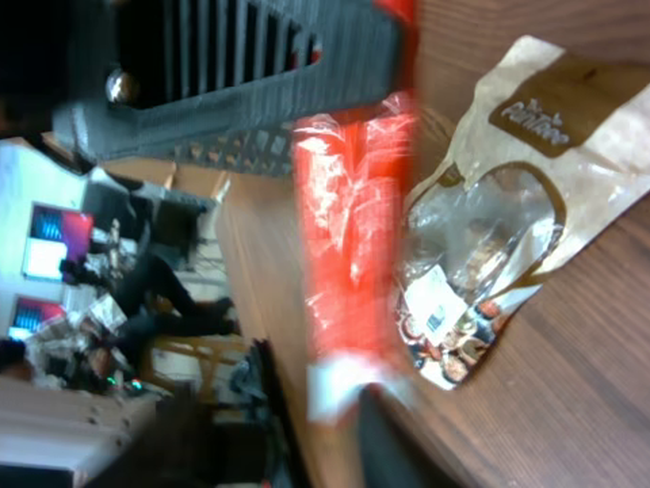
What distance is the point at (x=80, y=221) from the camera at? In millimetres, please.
3140mm

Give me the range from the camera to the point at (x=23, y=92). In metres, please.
0.104m

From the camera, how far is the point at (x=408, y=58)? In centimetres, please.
8.9cm

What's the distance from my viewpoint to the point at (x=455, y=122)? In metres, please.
0.382m

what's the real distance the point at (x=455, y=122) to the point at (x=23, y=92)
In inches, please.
13.4in

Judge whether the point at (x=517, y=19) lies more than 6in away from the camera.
yep

